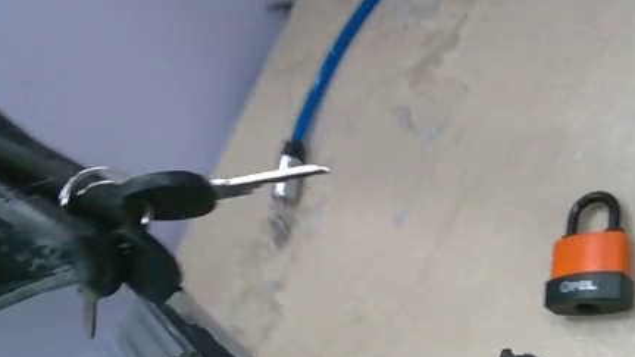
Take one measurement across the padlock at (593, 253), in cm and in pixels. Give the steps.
Real size ≈ 4.2 cm
Endpoints: (553, 253), (631, 253)
Size in the image = 631 - 553 = 78 px
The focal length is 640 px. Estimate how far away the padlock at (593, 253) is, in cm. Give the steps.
Depth = focal length * real size / size in the image = 640 * 4.2 / 78 = 34.5 cm
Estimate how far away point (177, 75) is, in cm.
73.9
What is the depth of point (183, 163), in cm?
77.2
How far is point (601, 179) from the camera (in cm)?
38.3
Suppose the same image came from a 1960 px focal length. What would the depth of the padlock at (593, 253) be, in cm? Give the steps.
Depth = focal length * real size / size in the image = 1960 * 4.2 / 78 = 105.5 cm
